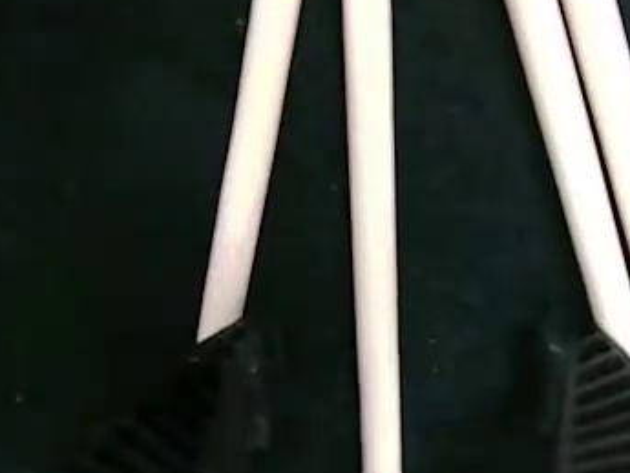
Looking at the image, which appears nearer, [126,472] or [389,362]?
[126,472]

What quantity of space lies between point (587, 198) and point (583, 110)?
1.2 cm

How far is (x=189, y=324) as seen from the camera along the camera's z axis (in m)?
0.125

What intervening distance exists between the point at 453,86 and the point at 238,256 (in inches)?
1.53

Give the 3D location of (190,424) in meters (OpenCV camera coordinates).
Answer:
(-0.016, 0.024, 0.105)

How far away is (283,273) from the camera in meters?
0.121

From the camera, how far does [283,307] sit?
0.123 metres

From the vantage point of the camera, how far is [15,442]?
0.132 metres

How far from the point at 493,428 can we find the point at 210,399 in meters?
0.048

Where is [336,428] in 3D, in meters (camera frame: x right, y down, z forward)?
(0.003, 0.030, 0.130)

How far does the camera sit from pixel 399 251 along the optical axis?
120mm

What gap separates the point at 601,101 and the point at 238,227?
5.3 centimetres

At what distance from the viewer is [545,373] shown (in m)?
0.119

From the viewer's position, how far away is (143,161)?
0.381ft

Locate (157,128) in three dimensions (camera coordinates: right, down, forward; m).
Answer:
(-0.022, -0.015, 0.114)

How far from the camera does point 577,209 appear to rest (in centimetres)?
11.5

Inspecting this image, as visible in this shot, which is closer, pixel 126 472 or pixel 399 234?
pixel 126 472

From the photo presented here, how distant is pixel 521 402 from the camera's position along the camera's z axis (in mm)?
129

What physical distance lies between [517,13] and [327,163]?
1.26 inches

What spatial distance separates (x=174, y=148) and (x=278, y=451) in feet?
0.168

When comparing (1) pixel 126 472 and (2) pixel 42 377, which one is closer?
(1) pixel 126 472
